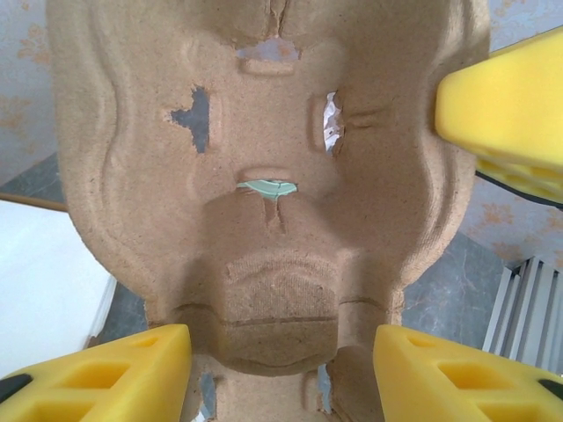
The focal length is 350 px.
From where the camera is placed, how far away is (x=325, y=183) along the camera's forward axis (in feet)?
0.401

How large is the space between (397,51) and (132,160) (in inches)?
3.10

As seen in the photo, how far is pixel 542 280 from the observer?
61.1 centimetres

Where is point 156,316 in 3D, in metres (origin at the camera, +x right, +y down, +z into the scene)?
(-0.031, 0.027, 0.089)

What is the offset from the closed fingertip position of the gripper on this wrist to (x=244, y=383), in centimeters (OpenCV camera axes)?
(-1.1, 2.0, 1.6)

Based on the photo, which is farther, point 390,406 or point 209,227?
point 209,227

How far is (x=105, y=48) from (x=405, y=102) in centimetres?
7.7

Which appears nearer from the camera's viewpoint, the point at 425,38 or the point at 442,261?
the point at 425,38

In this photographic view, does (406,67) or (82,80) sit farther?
(406,67)

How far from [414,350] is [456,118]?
0.185ft

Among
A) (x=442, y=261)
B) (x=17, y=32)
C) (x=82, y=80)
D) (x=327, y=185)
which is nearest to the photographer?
(x=82, y=80)

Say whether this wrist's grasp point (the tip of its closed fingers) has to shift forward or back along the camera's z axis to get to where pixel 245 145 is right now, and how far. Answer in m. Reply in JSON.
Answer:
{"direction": "forward", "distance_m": 0.022}

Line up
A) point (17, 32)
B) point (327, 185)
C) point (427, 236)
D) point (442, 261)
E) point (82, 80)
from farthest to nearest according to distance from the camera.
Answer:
point (442, 261) > point (17, 32) > point (327, 185) > point (427, 236) > point (82, 80)

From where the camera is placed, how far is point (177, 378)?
83 mm

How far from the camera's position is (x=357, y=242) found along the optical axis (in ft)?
0.342

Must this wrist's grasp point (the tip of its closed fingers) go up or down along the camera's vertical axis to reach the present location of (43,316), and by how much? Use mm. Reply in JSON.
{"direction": "down", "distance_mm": 78}

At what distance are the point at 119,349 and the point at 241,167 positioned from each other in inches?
2.59

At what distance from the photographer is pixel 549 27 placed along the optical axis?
1.392 feet

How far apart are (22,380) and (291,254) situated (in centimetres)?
6.0

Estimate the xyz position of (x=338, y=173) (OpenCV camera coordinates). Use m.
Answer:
(0.021, -0.013, 0.122)

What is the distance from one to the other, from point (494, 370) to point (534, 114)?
56 millimetres

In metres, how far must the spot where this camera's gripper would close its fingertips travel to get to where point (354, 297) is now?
0.026

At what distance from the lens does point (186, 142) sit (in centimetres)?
10.6

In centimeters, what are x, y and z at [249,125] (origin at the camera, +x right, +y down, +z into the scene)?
(-0.9, -2.9, 11.5)

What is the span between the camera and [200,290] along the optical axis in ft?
0.308

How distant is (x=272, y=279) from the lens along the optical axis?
8.7cm

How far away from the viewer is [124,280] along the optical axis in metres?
0.085
